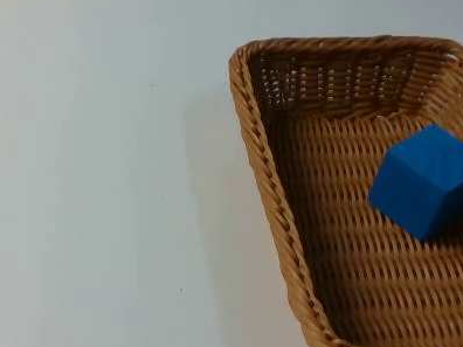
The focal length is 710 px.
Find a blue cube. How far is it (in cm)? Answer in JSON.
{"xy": [427, 184], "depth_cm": 47.6}
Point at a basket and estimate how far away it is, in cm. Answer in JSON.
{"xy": [395, 312], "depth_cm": 46.8}
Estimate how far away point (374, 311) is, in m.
0.47
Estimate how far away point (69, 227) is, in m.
0.52
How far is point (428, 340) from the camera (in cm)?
45.5
